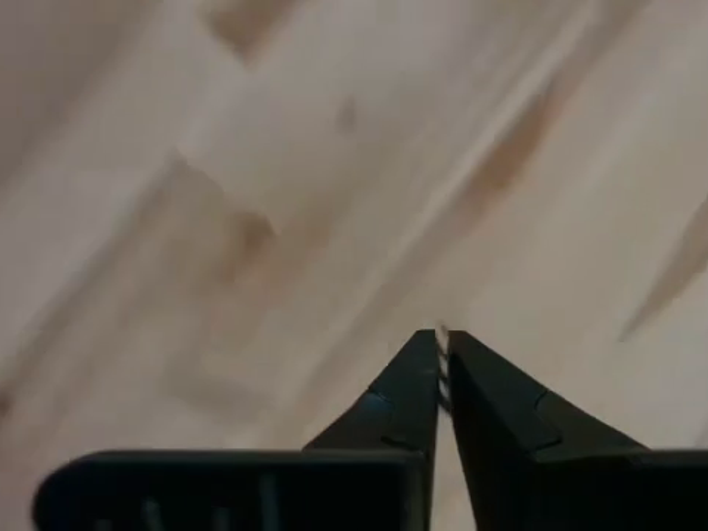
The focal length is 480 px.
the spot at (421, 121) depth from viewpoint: 0.18 m
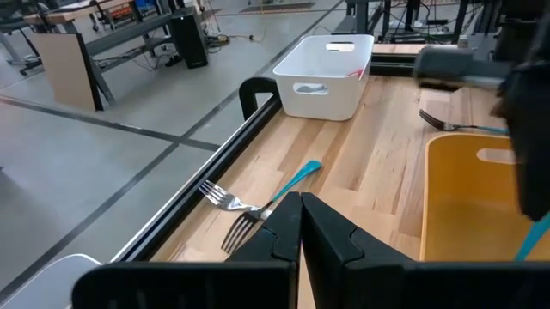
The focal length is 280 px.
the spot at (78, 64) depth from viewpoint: 2.66 m
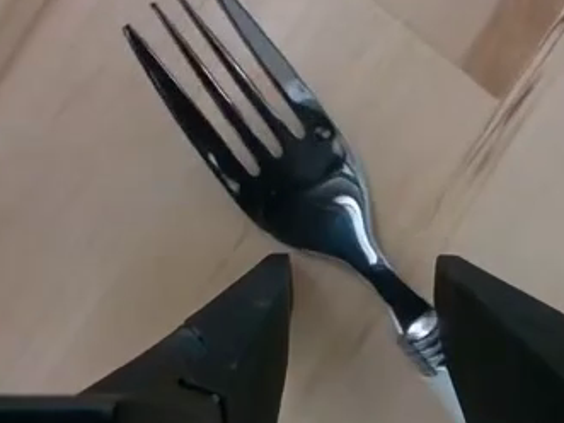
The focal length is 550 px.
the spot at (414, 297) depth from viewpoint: 0.10 m
